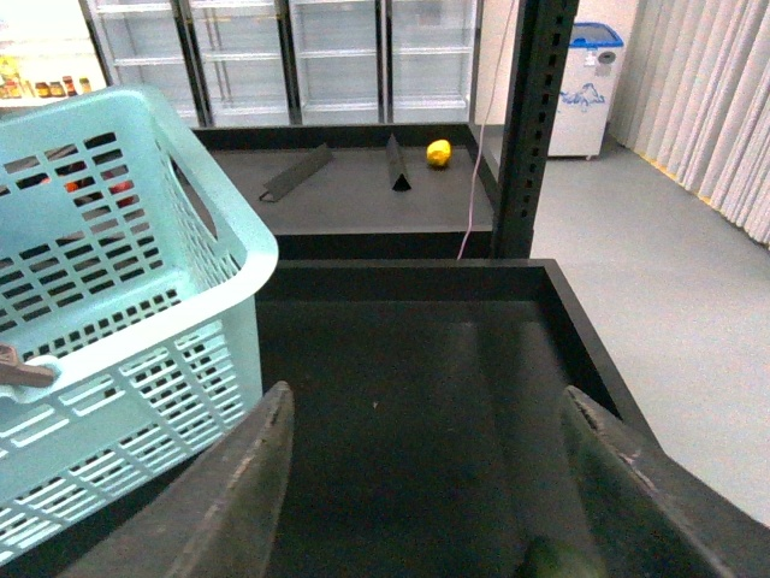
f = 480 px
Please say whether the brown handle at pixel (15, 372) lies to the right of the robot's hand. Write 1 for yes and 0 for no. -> 0
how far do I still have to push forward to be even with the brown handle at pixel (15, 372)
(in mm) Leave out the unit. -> 78
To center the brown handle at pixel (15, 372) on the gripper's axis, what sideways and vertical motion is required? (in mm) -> left 162 / down 57
